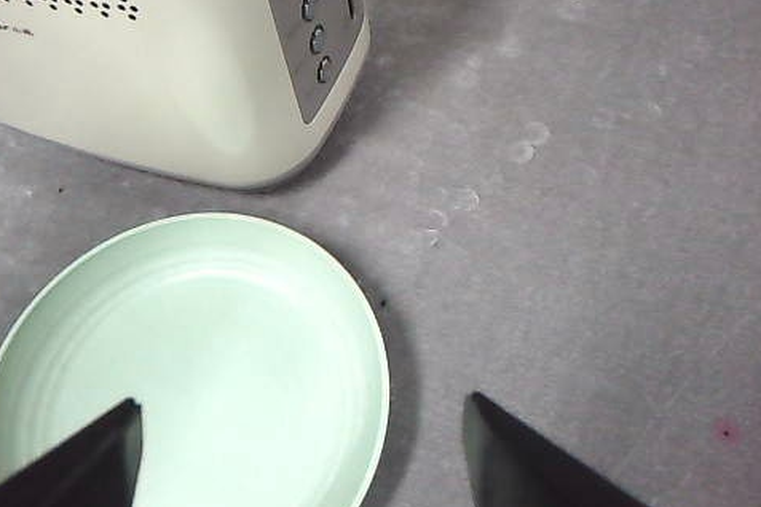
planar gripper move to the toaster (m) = left by 0.059; up by 0.052
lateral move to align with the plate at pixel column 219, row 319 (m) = left by 0.044
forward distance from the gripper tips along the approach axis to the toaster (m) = 0.207
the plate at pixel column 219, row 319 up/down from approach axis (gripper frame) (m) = down by 0.101
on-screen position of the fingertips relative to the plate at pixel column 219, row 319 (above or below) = below
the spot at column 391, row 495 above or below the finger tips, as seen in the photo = below
